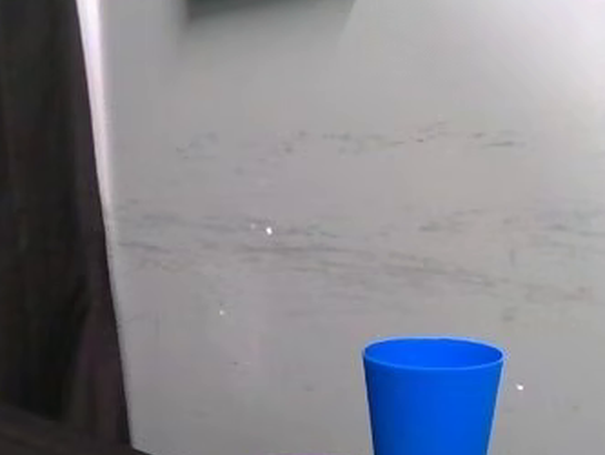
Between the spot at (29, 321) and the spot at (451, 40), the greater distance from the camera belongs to the spot at (29, 321).
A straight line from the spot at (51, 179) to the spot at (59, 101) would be 108 millimetres long.
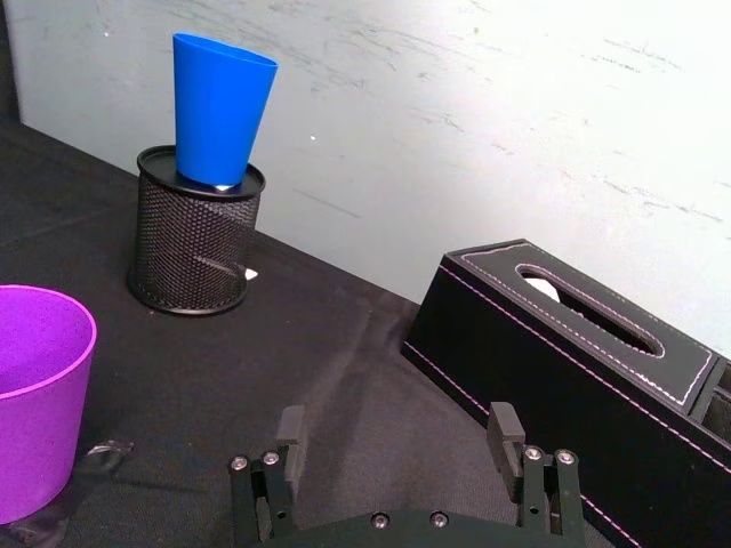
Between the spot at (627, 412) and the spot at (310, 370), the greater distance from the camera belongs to the spot at (310, 370).
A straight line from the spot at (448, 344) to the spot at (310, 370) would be 102 millimetres long.
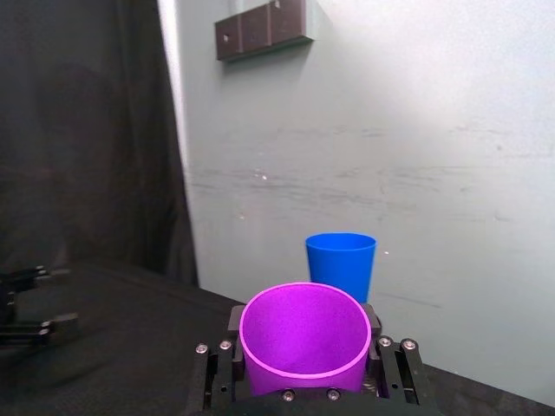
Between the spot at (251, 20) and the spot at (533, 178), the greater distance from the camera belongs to the spot at (251, 20).
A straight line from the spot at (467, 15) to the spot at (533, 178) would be 279 millimetres long.
